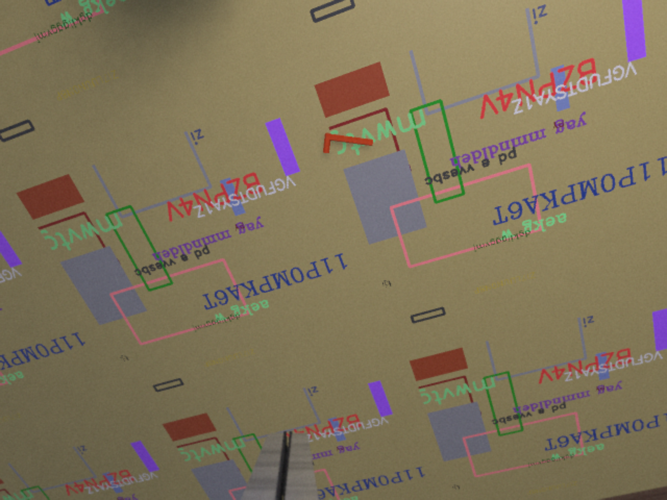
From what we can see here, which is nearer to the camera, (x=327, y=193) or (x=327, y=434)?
(x=327, y=193)

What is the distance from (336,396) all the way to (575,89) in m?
0.295

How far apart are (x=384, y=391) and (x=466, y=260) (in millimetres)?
136

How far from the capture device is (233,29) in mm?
306

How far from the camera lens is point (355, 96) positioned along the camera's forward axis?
320 millimetres

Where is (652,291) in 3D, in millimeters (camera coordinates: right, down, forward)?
(241, 31, 372)

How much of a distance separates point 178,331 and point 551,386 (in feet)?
1.023

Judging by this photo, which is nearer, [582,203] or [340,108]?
[340,108]

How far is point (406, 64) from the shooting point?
12.26 inches

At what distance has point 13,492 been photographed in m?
0.487

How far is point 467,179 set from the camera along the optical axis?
34.1 cm

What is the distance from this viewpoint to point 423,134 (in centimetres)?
32.9

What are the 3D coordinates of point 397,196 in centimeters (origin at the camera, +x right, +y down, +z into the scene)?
(4.5, -3.8, 34.8)

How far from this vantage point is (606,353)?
0.397 metres

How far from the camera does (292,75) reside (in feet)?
1.038

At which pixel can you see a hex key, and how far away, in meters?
[344, 140], 0.329 meters

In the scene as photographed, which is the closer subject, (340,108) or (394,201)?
(340,108)

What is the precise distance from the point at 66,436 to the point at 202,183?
0.287m
